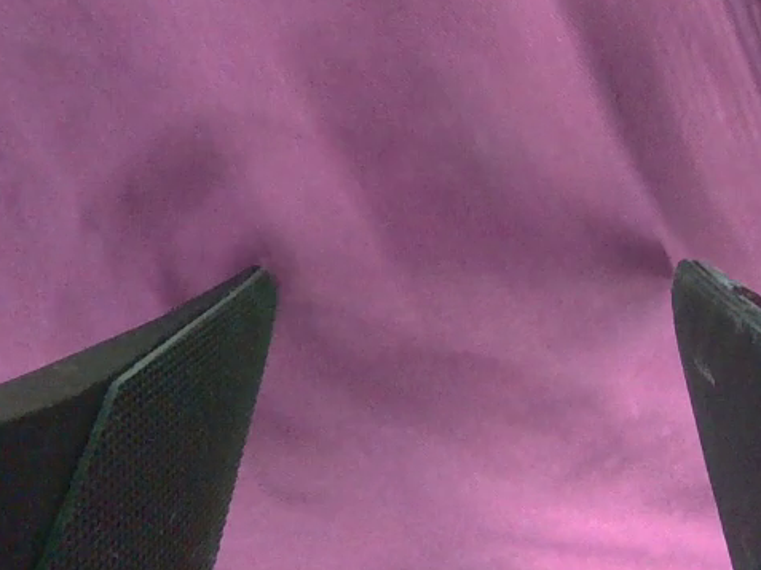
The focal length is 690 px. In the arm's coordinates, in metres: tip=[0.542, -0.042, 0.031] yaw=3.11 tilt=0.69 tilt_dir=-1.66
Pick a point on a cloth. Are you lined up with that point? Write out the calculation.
Cloth: pixel (374, 53)
Where the gripper would land if lowered straight down: (465, 269)
Gap right in the picture ≈ -0.020 m
Gap up in the picture ≈ 0.047 m
Picture right, in the arm's axes = (cos(yaw), sin(yaw)) = (cos(3.11), sin(3.11)) = (-1.000, 0.032)
Picture up, in the arm's axes = (-sin(yaw), cos(yaw)) = (-0.032, -1.000)
Move = gap right × picture right + gap up × picture up = -0.020 × (-1.000, 0.032) + 0.047 × (-0.032, -1.000) = (0.018, -0.048) m
Target = tip + move = (0.542, -0.042) + (0.018, -0.048) = (0.560, -0.090) m
Distance to move = √(0.018² + (-0.048)²) = 0.051 m
Lined up (within 0.02 m)? 0.051 ≥ 0.02, so no
